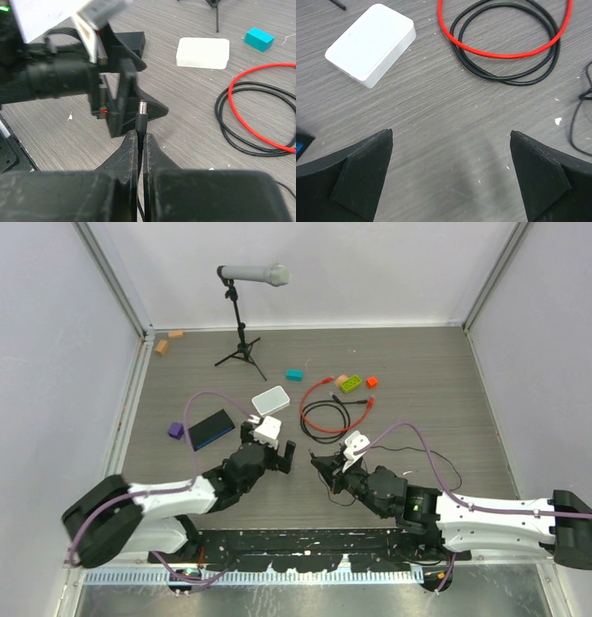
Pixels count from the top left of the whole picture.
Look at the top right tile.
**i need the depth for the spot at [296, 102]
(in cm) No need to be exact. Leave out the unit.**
26

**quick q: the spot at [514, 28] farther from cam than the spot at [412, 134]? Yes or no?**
yes

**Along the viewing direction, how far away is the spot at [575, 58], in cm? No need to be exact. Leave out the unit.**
25

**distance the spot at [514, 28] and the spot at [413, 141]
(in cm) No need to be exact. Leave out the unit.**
21

